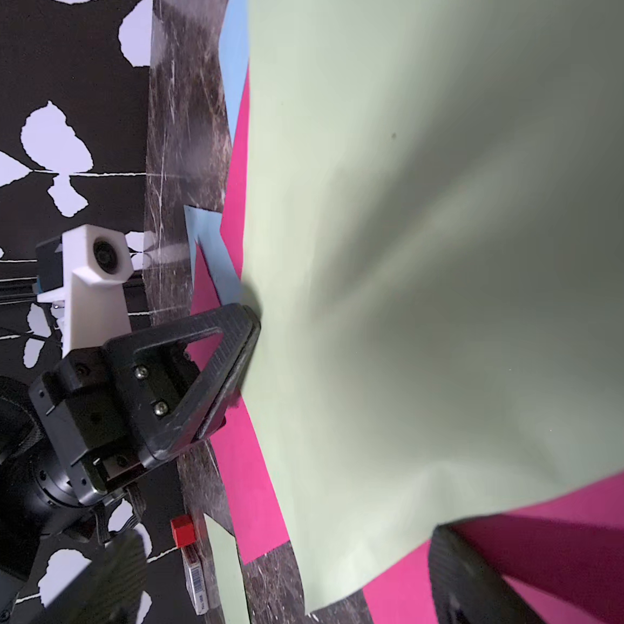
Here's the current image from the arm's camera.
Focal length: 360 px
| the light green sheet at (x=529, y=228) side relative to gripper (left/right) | Right. |
